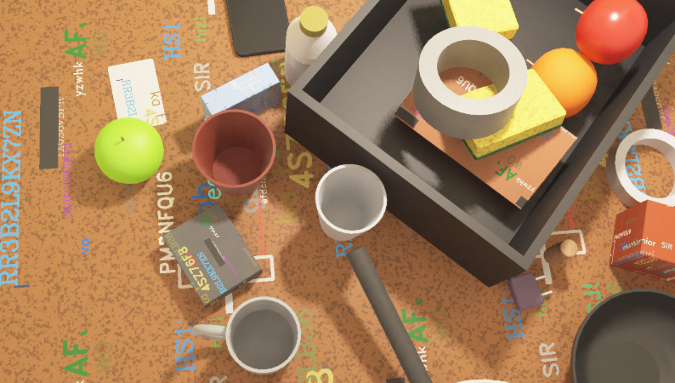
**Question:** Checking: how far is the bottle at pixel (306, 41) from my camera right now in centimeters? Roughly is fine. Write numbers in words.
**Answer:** Seventy-four centimetres

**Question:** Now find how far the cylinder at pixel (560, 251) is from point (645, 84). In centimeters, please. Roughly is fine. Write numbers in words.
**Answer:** Twenty centimetres

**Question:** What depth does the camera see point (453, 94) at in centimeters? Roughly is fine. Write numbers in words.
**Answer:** Seventy centimetres

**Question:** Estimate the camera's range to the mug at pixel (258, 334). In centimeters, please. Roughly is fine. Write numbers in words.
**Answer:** Seventy-five centimetres

